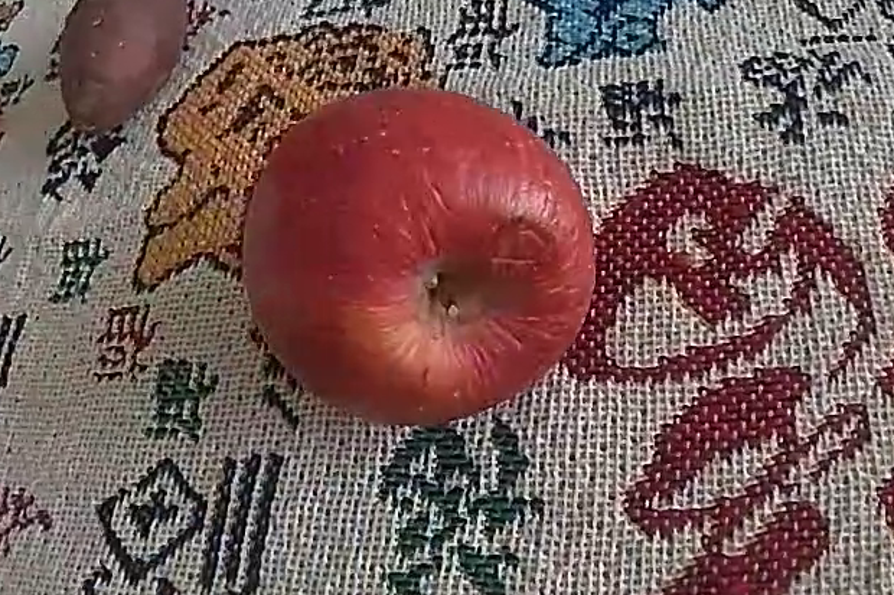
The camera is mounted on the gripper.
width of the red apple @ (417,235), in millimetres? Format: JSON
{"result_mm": 66}
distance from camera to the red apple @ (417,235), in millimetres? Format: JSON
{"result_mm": 154}
